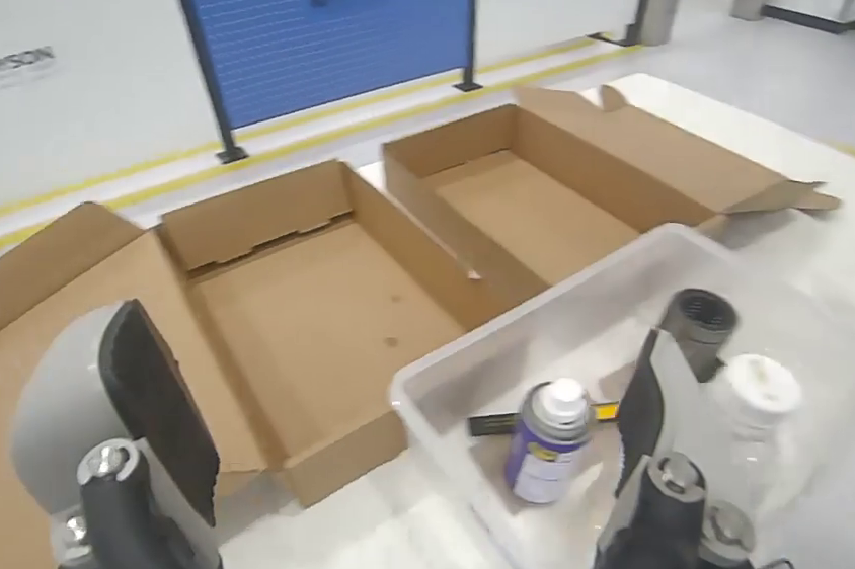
Input: For a 2 cm opening, is the spray can at (550, 437) narrow enough? Answer yes or no.
Output: No.
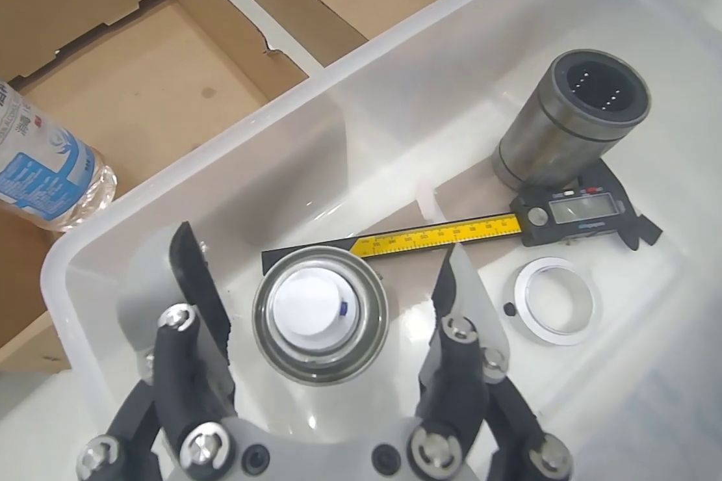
Input: For a 2 cm opening, is the steel cylinder bearing at (568, 128) narrow enough? Answer yes or no.
Output: No.
